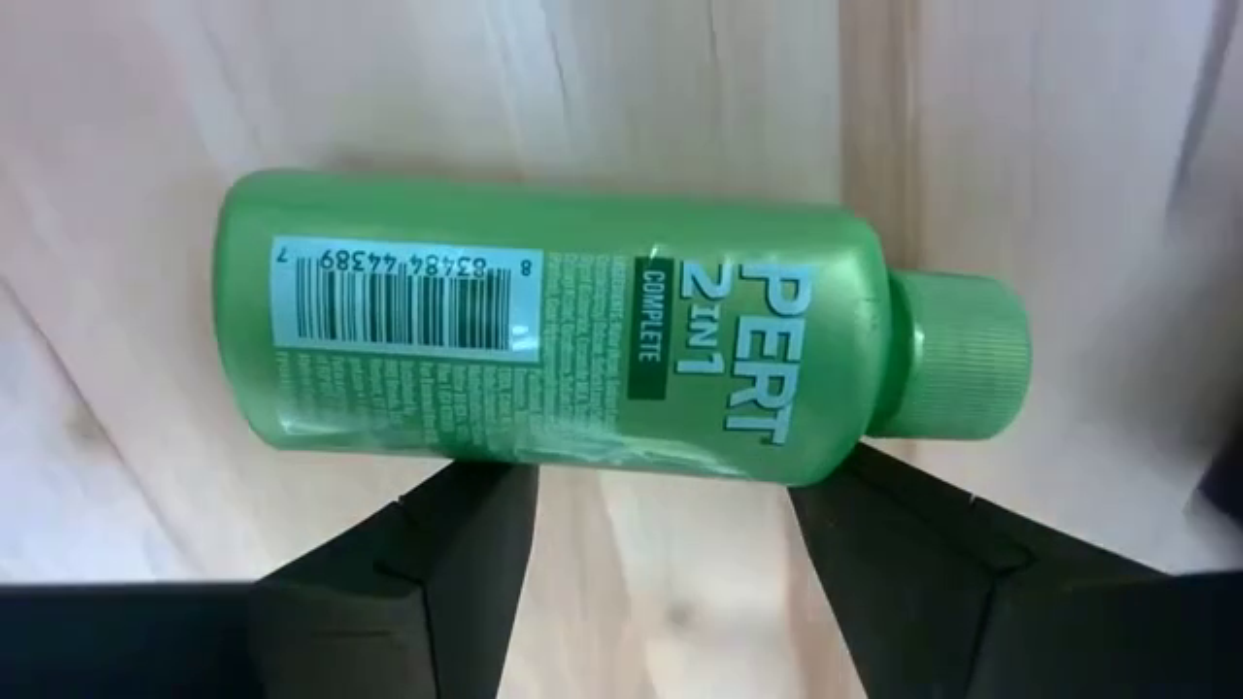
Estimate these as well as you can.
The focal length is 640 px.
What does the green tube measure across? Use centimeters.
Answer:
3.0 centimetres
Between the small dark label at (653,268) and the green tube at (463,321), what's the distance? Use centimeters.
Answer:
2.0 centimetres
How far does the green tube lie from the point of view of this shot? Use centimeters.
Answer:
6.4 centimetres
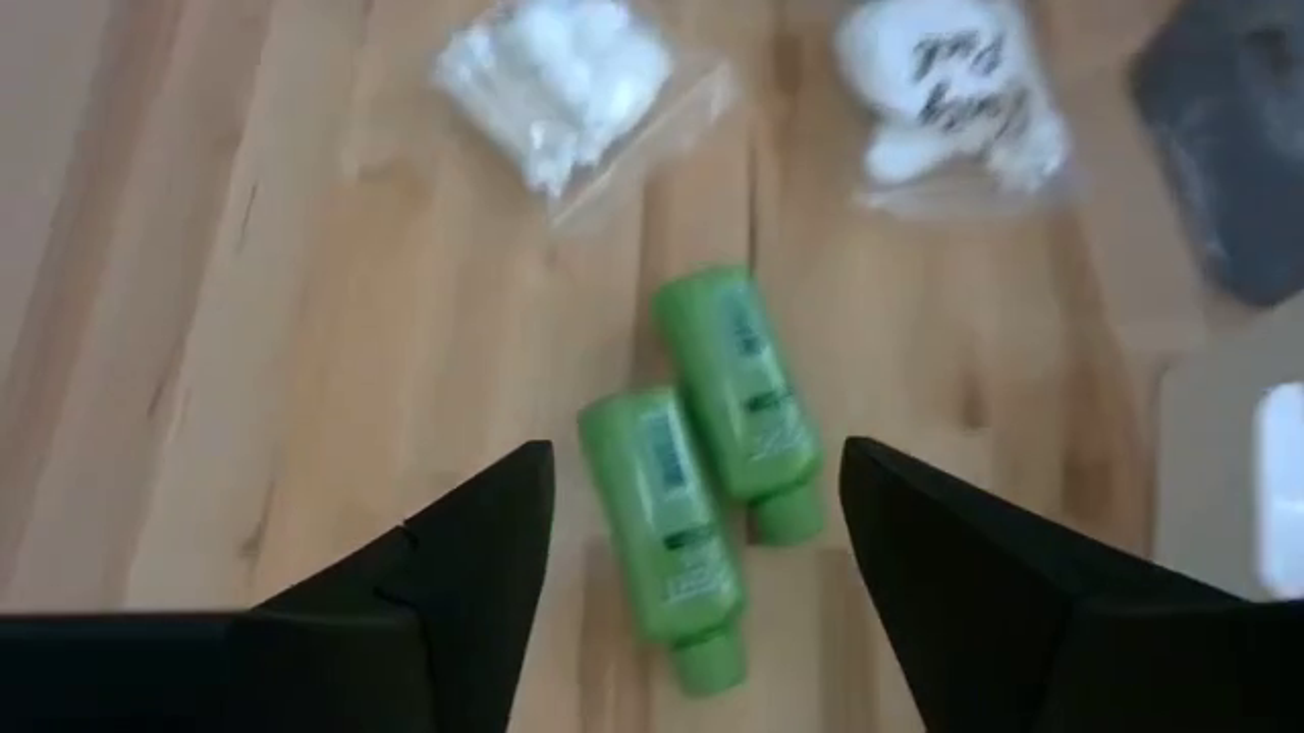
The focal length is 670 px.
How far does the green tube at (648,477) lie from the point of view of this shot? Use centimeters.
Answer:
21.8 centimetres
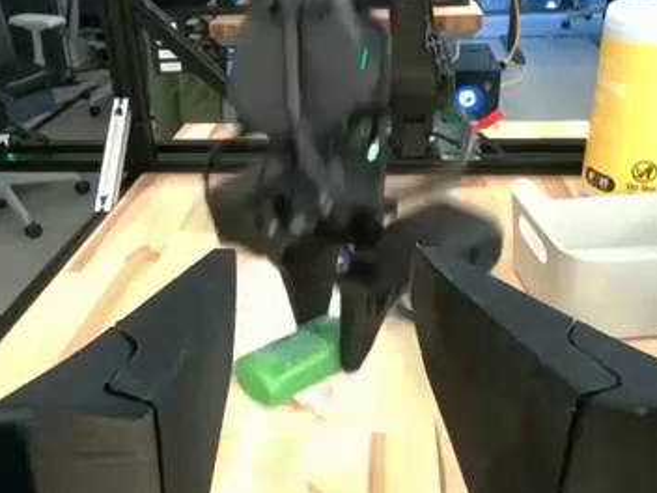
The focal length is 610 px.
How far does the green tube at (292,365) lie from the point of view of this shot? Use centimeters.
Answer:
35.3 centimetres
